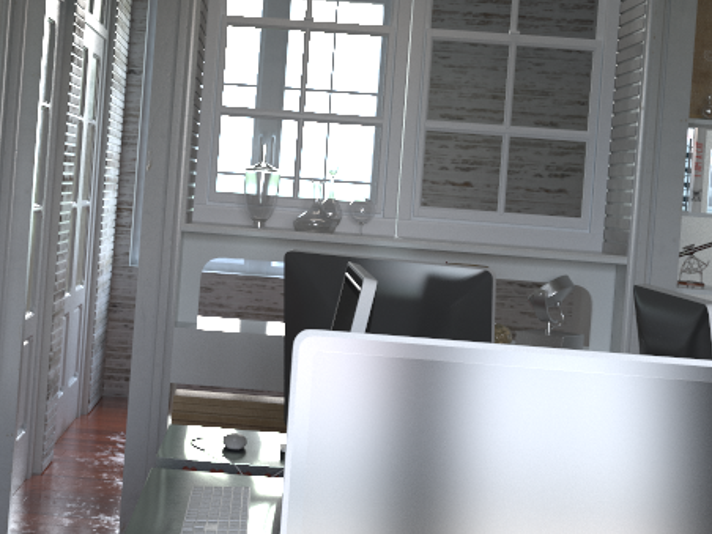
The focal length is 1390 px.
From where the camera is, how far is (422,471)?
143 centimetres

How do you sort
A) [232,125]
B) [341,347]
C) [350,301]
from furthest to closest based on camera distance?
[232,125], [350,301], [341,347]

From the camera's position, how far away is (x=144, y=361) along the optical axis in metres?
4.67

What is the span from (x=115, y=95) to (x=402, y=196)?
326 centimetres

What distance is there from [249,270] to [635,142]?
4.16 meters

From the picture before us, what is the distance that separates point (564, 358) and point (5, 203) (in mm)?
3439

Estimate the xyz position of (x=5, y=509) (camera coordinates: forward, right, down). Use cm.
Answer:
(467, -118, 82)

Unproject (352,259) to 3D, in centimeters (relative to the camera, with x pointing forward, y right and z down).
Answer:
(310, -1, -2)

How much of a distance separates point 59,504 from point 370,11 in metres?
2.35

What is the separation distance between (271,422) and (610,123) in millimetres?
1613

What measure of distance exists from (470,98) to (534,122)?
9.6 inches

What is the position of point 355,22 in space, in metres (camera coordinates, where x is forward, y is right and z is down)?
(5.01, 0.00, -0.88)

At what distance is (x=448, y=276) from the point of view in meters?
3.02

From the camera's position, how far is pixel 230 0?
4978 millimetres

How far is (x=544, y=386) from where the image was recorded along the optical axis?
57.3 inches

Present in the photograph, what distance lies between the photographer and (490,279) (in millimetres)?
2991

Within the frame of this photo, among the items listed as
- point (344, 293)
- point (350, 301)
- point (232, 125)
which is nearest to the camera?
point (350, 301)

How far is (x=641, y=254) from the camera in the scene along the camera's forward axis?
4736 mm

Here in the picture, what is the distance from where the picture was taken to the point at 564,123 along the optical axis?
16.7 ft

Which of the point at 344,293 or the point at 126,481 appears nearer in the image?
the point at 344,293

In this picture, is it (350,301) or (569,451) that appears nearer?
(569,451)

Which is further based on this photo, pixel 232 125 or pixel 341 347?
pixel 232 125

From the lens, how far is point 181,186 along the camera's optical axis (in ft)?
15.2
